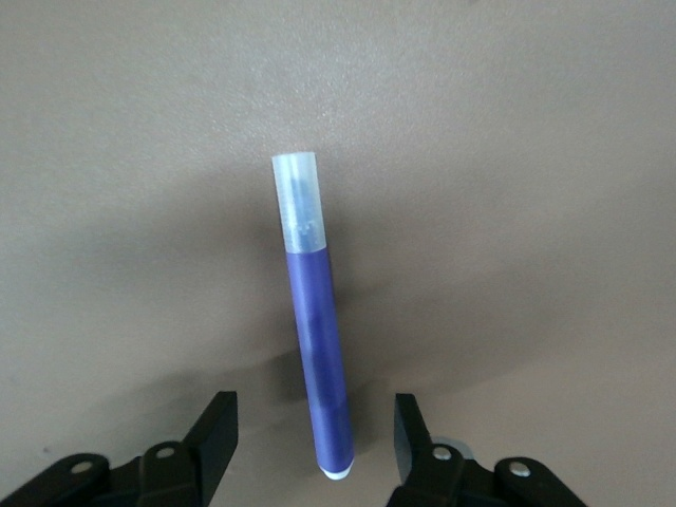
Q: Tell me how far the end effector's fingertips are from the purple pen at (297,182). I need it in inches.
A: 4
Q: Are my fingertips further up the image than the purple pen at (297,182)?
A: no
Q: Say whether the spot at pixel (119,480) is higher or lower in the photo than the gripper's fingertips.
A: lower
